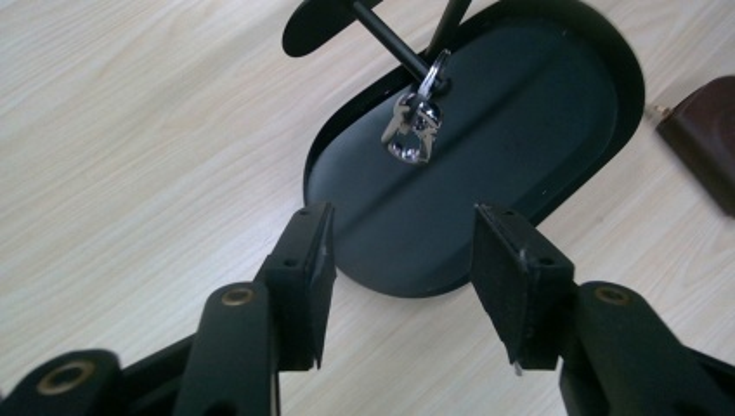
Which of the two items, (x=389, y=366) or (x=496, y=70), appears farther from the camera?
(x=496, y=70)

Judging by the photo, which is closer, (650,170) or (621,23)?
(650,170)

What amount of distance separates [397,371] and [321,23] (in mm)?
230

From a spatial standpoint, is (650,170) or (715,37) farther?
(715,37)

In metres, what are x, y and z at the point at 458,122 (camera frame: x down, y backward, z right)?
(-0.070, -0.304, 0.073)

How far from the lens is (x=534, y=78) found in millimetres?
317

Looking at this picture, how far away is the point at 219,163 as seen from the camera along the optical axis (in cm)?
28.5

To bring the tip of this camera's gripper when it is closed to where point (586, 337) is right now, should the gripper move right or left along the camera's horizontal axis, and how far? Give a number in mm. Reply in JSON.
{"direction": "right", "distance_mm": 27}

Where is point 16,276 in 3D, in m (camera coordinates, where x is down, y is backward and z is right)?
(0.047, -0.259, -0.243)

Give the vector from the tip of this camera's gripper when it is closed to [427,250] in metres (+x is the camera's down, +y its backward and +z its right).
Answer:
(0.024, -0.170, 0.035)

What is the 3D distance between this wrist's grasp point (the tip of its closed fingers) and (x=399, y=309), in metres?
0.173

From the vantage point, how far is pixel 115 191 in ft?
0.901

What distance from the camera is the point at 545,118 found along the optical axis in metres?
0.311

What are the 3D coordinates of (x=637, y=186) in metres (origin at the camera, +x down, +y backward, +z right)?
(-0.018, -0.307, 0.221)

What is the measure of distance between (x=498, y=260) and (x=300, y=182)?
0.219 m

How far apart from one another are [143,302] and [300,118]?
176mm

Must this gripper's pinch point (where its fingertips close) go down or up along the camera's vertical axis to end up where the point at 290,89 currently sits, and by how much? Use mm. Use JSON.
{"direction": "up", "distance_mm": 103}

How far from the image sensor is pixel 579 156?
1.006 ft

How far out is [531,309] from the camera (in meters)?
0.074

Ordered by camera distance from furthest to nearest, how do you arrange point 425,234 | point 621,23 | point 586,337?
point 621,23, point 425,234, point 586,337

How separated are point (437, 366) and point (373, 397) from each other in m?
0.050

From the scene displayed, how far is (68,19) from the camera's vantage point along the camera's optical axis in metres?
0.296

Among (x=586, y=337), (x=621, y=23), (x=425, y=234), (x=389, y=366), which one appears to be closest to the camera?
(x=586, y=337)

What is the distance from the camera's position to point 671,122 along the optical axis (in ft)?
0.992

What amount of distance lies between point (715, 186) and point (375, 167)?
27.3cm

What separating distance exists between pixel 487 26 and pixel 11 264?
407mm

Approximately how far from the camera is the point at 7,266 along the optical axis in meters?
0.260
